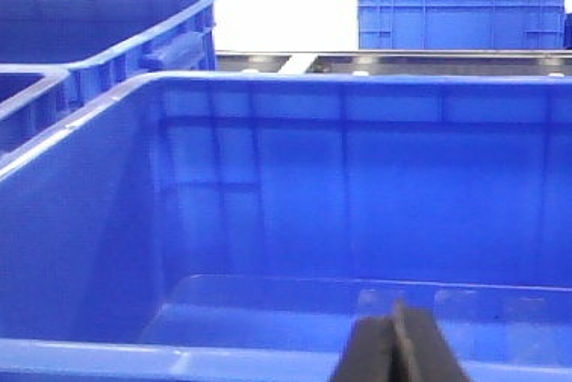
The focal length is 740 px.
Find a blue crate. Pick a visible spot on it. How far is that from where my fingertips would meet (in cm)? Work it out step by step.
Where the fingertips would meet: pixel (398, 369), depth ≈ 11.7 cm
Blue crate: pixel (527, 18), depth ≈ 152.0 cm
Forward = object depth - fingertip depth = 152.0 - 11.7 = 140.3 cm
Right of the fingertips ≈ 29.8 cm
Down from the fingertips ≈ -32.8 cm
Distance = sqrt(forward^2 + right^2 + down^2) = sqrt(140.3^2 + 29.8^2 + (-32.8)^2) = 147.1 cm
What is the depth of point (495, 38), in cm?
153.2
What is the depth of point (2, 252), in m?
0.353
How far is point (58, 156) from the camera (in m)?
0.404
